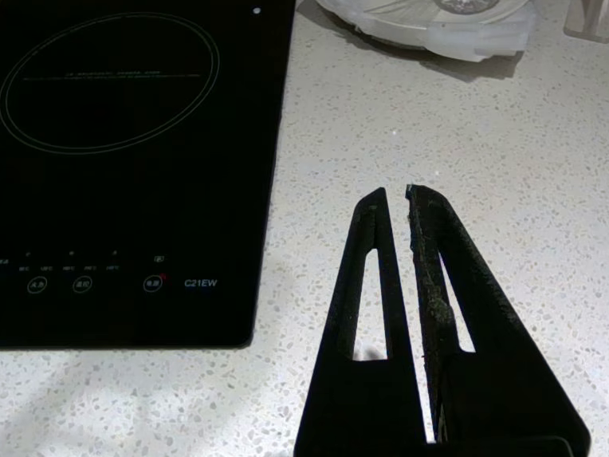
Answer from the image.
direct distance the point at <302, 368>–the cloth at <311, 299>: No cloth visible
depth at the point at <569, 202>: 35.3 centimetres
